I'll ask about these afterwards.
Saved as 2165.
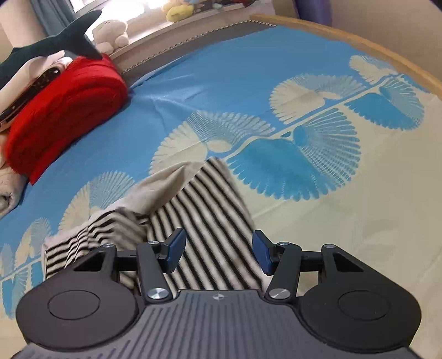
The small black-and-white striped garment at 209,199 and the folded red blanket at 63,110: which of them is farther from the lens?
the folded red blanket
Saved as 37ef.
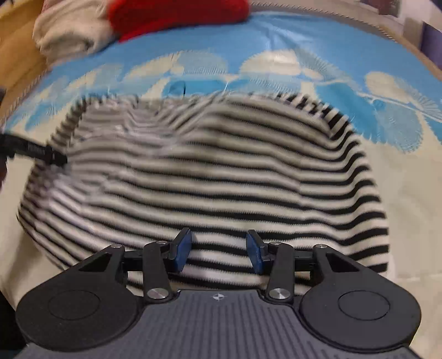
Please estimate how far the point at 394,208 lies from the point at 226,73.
around 385 mm
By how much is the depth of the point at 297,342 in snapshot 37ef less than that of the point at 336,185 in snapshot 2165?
243 mm
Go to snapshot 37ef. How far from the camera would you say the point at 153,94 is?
around 372 mm
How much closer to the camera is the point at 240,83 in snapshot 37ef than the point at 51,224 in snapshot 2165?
78 mm
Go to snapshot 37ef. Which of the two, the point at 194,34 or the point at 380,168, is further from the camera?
the point at 194,34
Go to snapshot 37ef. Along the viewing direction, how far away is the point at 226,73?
around 384 mm
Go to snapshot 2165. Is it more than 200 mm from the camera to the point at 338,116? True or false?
true
